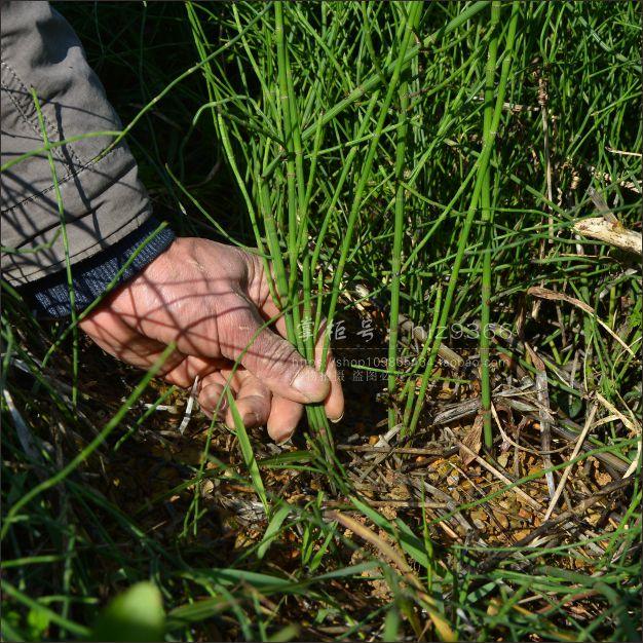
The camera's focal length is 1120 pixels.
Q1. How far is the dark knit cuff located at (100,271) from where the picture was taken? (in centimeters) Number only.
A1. 59

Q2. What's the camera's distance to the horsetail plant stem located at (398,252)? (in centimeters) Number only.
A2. 56

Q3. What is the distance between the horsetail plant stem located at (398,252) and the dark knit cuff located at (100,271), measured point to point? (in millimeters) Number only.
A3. 158

